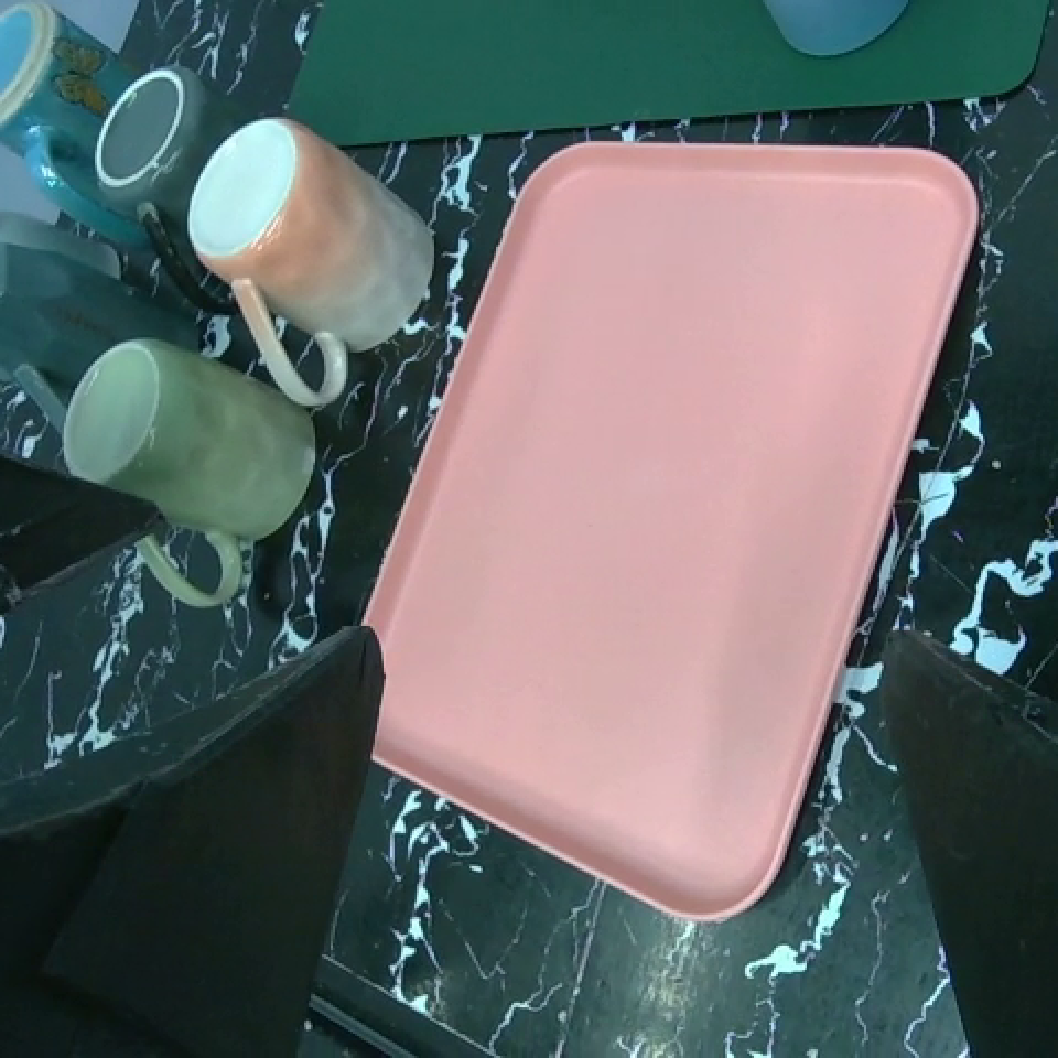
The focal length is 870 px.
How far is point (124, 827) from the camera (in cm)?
7.6
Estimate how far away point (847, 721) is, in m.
0.311
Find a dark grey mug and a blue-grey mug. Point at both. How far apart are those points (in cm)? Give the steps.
Dark grey mug: pixel (168, 122), depth: about 44.5 cm
Blue-grey mug: pixel (40, 87), depth: about 47.8 cm
Difference in the image plane: about 9.7 cm
Depth difference = 47.8 - 44.5 = 3.3 cm
Straight-line distance = sqrt(difference in the image plane^2 + depth difference^2) = sqrt(9.7^2 + 3.3^2) = 10.2 cm
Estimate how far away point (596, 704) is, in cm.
35.3
